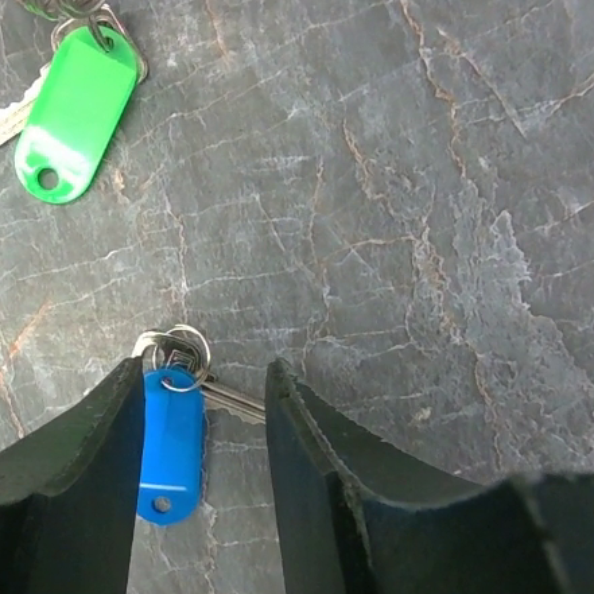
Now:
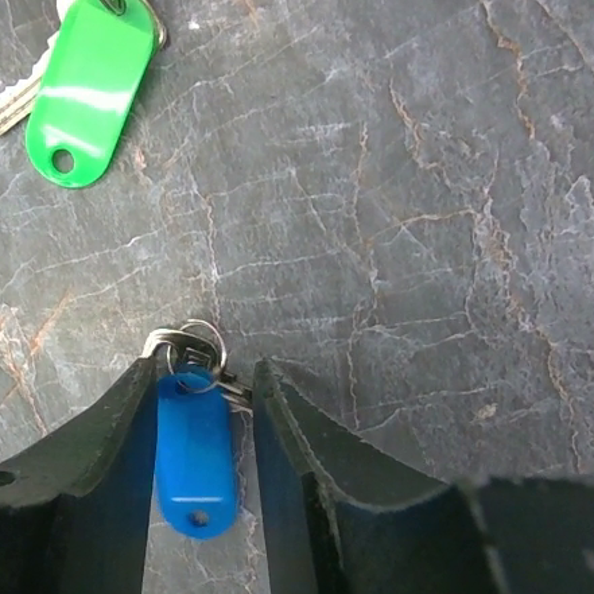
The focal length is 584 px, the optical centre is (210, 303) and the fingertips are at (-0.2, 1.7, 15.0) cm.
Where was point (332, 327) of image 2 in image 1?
[288, 337]
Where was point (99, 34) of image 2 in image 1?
[87, 67]
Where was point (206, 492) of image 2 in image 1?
[173, 481]
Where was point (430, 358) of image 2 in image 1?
[374, 367]
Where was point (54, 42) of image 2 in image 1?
[47, 72]
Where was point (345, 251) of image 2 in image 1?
[301, 269]
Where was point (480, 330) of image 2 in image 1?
[417, 342]
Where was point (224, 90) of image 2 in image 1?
[197, 122]
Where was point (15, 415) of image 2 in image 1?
out of view
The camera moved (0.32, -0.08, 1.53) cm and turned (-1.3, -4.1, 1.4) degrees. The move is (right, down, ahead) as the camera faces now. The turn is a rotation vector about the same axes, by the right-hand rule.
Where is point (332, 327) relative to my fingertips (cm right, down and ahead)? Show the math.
Match in image 1: (288, 337)
Lens distortion: small
Corrected for the turn = (288, 337) rotated by (1.3, 4.1, -1.4) degrees = (332, 322)
Parallax in y = 322 − 327 = -5 px, too small to triangulate
Estimated depth ≈ 14.9 cm
Right of the camera = (x − centre x) × depth ÷ focal length = (332 − 210) × 14.9 ÷ 584 = 3.1 cm
Down from the camera = (y − centre y) × depth ÷ focal length = (327 − 303) × 14.9 ÷ 584 = 0.6 cm
Offset = (right, down, depth) − fingertips = (3.1, 0.6, 14.9) − (-0.2, 1.7, 15.0) = (3.3, -1.1, -0.1) cm
Would closing now pinch that exact spot? maybe
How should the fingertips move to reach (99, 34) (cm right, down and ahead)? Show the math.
Match in image 1: (87, 67)
Lens distortion: small
Corrected for the turn = (87, 67) rotated by (1.3, 4.1, -1.4) degrees = (123, 57)
Parallax in x = 123 − 99 = 24 px
Pixels from centre = 123 − 210 = -87 px
Depth = (focal length × move right − pixels from centre × move ahead) ÷ parallax = (584 × 0.32 − (-87) × 1.53) ÷ 24 = (186.88 − (-133.11)) ÷ 24 = 319.99 ÷ 24 = 13.3 cm
Right of the camera = (x − centre x) × depth ÷ focal length = (99 − 210) × 13.3 ÷ 584 = -2.5 cm
Down from the camera = (y − centre y) × depth ÷ focal length = (34 − 303) × 13.3 ÷ 584 = -6.1 cm
Offset = (right, down, depth) − fingertips = (-2.5, -6.1, 13.3) − (-0.2, 1.7, 15.0) = (-2.3, -7.8, -1.7) cm
Would closing now pinch that exact spot? no
